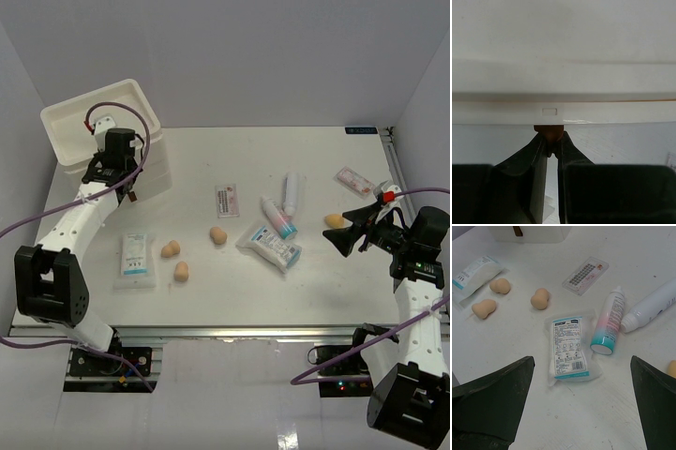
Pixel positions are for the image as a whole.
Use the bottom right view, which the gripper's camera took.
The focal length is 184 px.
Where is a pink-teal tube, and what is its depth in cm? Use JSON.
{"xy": [608, 321], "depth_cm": 34.6}
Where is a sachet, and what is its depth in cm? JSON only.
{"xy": [567, 345], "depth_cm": 33.5}
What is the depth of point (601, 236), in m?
0.545
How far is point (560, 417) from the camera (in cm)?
32.0
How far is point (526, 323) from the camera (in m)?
0.433
